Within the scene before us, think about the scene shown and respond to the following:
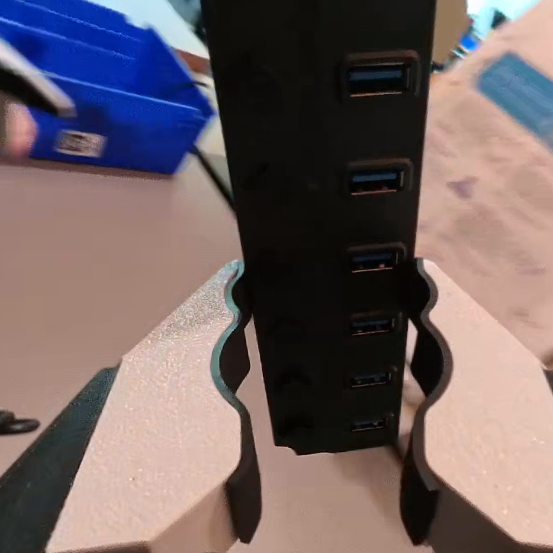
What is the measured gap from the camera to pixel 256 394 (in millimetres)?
453

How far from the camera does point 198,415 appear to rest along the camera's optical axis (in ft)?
0.27

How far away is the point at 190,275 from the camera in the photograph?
53.4 centimetres

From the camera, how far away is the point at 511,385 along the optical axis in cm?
8.2

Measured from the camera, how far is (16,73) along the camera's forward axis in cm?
24.7

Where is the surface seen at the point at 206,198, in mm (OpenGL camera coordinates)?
(-87, 98, -659)

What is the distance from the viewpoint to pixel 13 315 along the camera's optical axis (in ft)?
1.32

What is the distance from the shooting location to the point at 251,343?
496 mm

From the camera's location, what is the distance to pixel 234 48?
3.91 inches

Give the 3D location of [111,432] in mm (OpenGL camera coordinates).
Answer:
(-26, -26, -80)

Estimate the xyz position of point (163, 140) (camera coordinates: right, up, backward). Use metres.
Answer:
(-0.129, 0.157, -0.600)

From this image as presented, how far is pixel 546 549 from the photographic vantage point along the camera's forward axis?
5.6cm
